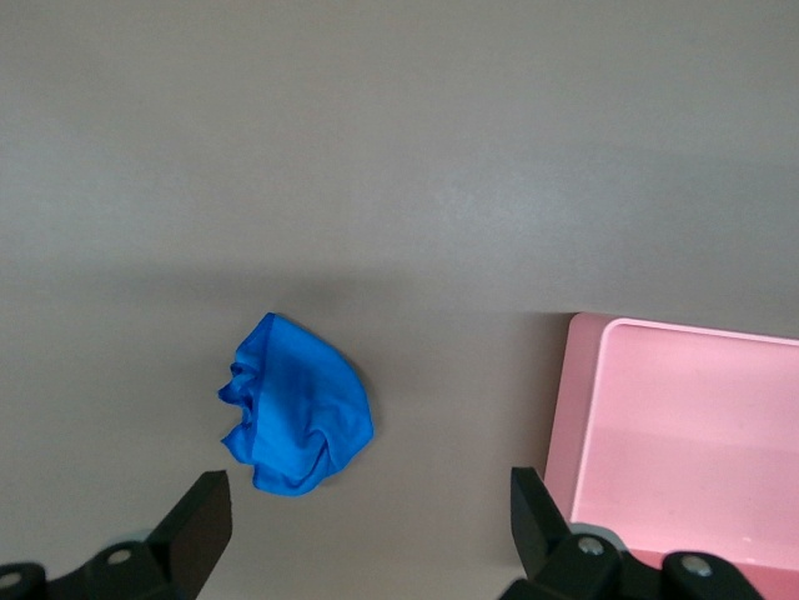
(1) What's the fingertip-to-target distance if the target is the cloth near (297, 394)? Use centimetres.
Solution: 28.1 centimetres
(2) The pink bin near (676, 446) - right of the hand or not?
Solution: yep
(3) Along the approach axis, how far is the pink bin ahead of the jaws? Use centimetres.
Solution: 27.0 centimetres
